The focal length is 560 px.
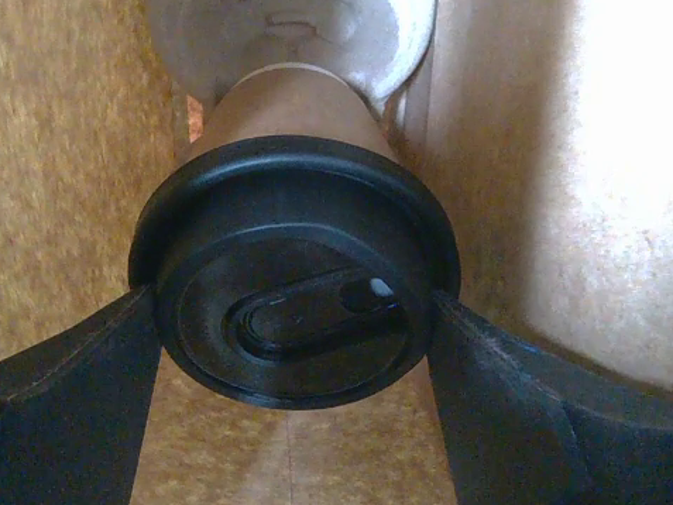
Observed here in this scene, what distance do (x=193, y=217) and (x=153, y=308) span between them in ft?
0.074

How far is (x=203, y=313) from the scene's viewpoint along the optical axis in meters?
0.124

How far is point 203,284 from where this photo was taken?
0.124 m

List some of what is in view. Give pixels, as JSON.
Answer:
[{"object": "coffee cup", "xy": [296, 102]}]

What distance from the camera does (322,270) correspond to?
126mm

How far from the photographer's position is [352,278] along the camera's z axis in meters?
0.125

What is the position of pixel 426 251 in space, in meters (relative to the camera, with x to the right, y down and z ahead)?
(0.022, 0.000, 0.139)

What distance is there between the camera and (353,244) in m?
0.118

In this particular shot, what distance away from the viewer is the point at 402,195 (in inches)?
5.21

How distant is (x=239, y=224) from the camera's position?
115mm

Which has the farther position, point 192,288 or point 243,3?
point 243,3

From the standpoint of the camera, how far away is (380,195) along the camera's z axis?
13.4cm

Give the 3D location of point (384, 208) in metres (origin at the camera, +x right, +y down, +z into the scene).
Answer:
(0.011, -0.011, 0.132)

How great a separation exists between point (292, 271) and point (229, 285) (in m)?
0.015

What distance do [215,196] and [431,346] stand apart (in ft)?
0.200

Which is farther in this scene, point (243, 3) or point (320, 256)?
point (243, 3)
